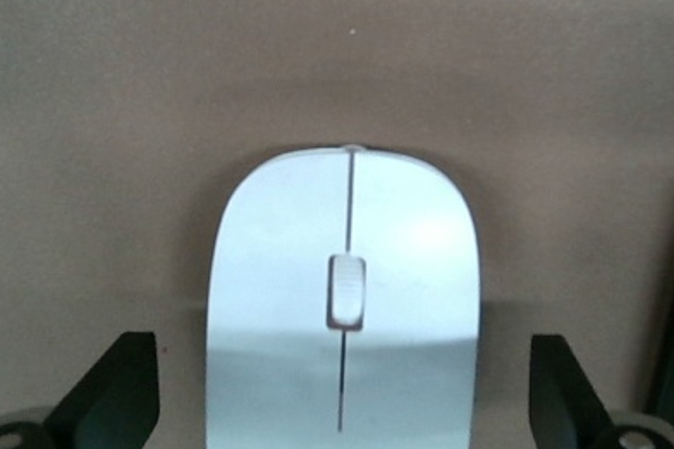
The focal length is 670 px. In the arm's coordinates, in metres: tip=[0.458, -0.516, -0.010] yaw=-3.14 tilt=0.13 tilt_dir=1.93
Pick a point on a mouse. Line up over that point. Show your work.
Mouse: pixel (343, 367)
Where the gripper would land: (343, 378)
Error right in the picture ≈ 0.000 m
Error up in the picture ≈ 0.021 m
Picture right, in the arm's axes = (cos(yaw), sin(yaw)) = (cos(-3.14), sin(-3.14)) = (-1.000, -0.002)
Picture up, in the arm's axes = (-sin(yaw), cos(yaw)) = (0.002, -1.000)
Move = error right × picture right + error up × picture up = 0.000 × (-1.000, -0.002) + 0.021 × (0.002, -1.000) = (0.000, -0.021) m
Goal = tip + move = (0.458, -0.516) + (0.000, -0.021) = (0.458, -0.537) m
Distance to move = √(0.000² + (-0.021)²) = 0.021 m
Lined up before the move (within 0.02 m)? 0.021 ≥ 0.02, so no
